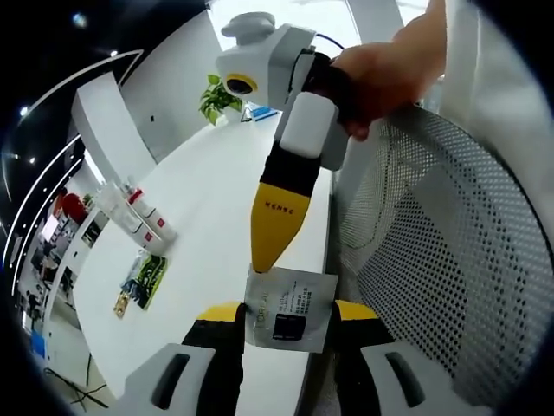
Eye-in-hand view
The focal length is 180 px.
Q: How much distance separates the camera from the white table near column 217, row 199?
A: 37.4 cm
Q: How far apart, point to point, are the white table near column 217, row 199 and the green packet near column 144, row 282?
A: 23.7 cm
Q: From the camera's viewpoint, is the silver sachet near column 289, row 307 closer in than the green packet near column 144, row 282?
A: Yes
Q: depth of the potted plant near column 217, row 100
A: 85.6 cm
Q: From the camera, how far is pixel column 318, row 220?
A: 25.6 cm
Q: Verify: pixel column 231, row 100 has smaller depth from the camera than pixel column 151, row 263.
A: No
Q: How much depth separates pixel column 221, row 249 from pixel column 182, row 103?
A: 175.9 cm
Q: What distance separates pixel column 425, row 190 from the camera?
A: 11.8 cm
